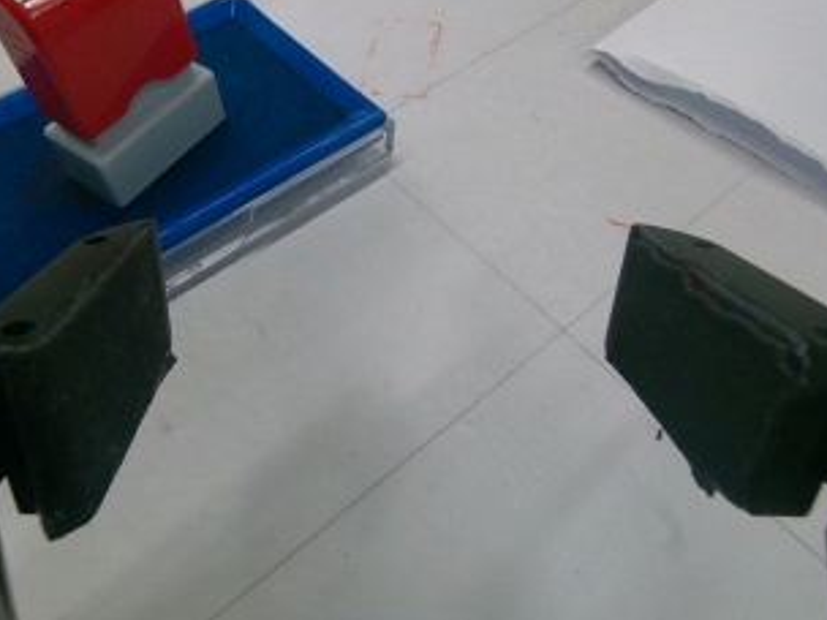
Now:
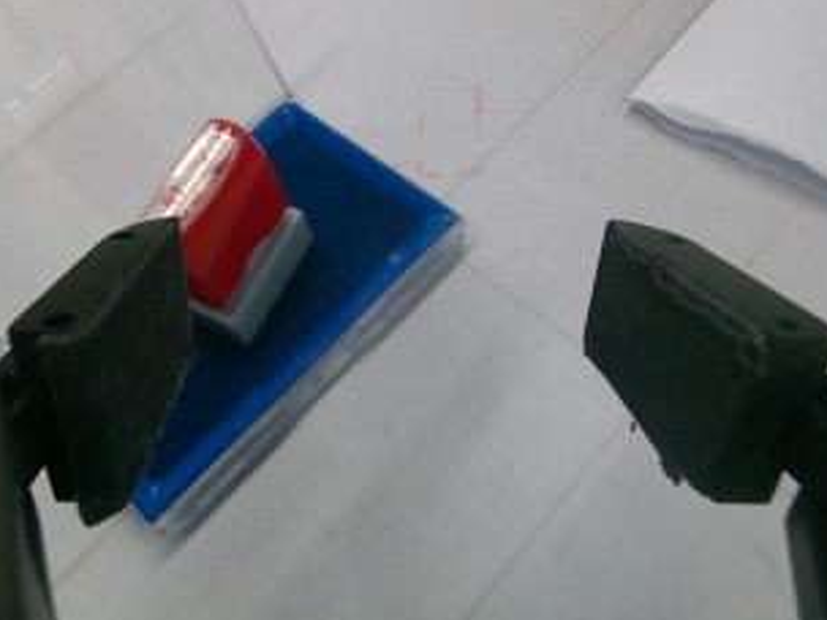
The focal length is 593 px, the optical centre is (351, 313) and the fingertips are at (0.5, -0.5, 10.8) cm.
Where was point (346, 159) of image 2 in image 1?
[282, 49]
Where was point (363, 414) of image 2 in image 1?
[238, 308]
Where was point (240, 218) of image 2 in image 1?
[127, 41]
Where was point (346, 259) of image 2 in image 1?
[257, 141]
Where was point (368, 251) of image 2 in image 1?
[283, 136]
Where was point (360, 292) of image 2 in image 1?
[262, 172]
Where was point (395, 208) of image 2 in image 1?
[322, 101]
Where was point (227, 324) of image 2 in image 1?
[97, 165]
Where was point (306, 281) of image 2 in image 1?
[206, 155]
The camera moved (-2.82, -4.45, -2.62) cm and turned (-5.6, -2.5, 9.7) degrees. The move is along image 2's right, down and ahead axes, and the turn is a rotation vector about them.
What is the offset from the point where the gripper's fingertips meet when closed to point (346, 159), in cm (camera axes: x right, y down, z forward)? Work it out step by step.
In image 1: (282, 49)
Lens distortion: small
With the camera's turn undone = (282, 49) rotated by (5.6, 2.5, -9.7) degrees = (255, -8)
Shift in y = -8 - 159 = -167 px
Pixels from centre = -8 - 313 = -321 px
Depth = (focal length * move down - pixels from centre * move ahead) / shift = (593 * (-4.45) - (-321) * (-2.62)) / (-167) = (-2638.85 - 841.02) / (-167) = -3479.87 / (-167) = 20.8 cm
Right of the camera = (x - centre x) * depth / focal length = (346 - 351) * 20.8 / 593 = -0.2 cm
Down from the camera = (y - centre y) * depth / focal length = (159 - 313) * 20.8 / 593 = -5.4 cm
Offset = (right, down, depth) - fingertips = (-0.2, -5.4, 20.8) - (0.5, -0.5, 10.8) = (-0.7, -4.9, 10.0) cm
Would closing now pinch that exact spot? no
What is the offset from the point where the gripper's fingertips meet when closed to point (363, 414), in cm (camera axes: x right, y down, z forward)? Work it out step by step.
In image 1: (238, 308)
Lens distortion: small
With the camera's turn undone = (238, 308) rotated by (5.6, 2.5, -9.7) degrees = (260, 267)
Shift in y = 267 - 414 = -147 px
Pixels from centre = 267 - 313 = -46 px
Depth = (focal length * move down - pixels from centre * move ahead) / shift = (593 * (-4.45) - (-46) * (-2.62)) / (-147) = (-2638.85 - 120.52) / (-147) = -2759.37 / (-147) = 18.8 cm
Right of the camera = (x - centre x) * depth / focal length = (363 - 351) * 18.8 / 593 = 0.4 cm
Down from the camera = (y - centre y) * depth / focal length = (414 - 313) * 18.8 / 593 = 3.2 cm
Offset = (right, down, depth) - fingertips = (0.4, 3.2, 18.8) - (0.5, -0.5, 10.8) = (-0.1, 3.7, 8.0) cm
Would closing now pinch that exact spot? no
